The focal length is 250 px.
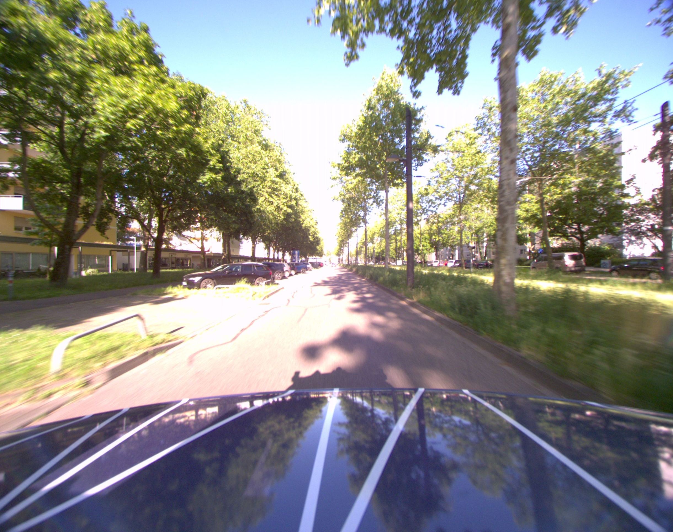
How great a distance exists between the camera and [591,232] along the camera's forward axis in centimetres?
2394

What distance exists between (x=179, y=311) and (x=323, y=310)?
4.67 meters

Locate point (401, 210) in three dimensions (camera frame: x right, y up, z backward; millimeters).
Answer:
(14408, 12305, -55785)

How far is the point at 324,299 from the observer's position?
11081mm

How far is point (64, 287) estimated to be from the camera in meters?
11.8

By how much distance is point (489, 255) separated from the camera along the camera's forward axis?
68859mm

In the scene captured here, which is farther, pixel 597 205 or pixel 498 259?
pixel 597 205

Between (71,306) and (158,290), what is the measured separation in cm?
343

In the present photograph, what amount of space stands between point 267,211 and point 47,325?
21.3m

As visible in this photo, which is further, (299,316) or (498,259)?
(299,316)

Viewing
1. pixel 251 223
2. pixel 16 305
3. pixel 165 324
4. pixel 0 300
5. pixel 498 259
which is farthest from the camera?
pixel 251 223

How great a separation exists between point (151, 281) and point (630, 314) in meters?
20.1

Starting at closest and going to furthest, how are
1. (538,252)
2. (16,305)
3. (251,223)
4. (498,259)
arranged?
(498,259)
(16,305)
(251,223)
(538,252)

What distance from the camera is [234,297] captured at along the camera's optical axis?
10.4 m

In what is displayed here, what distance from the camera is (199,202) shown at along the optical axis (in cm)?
1623

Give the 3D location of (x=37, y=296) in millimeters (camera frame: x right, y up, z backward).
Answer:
(-10830, -1101, -9136)

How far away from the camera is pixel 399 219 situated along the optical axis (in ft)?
175

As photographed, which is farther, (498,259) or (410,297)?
(410,297)

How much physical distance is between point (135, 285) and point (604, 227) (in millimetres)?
37874

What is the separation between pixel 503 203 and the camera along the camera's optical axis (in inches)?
202

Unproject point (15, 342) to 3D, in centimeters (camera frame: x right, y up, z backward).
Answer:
(-604, -144, -476)

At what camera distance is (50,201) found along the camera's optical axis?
14607 mm

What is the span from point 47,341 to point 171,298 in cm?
554
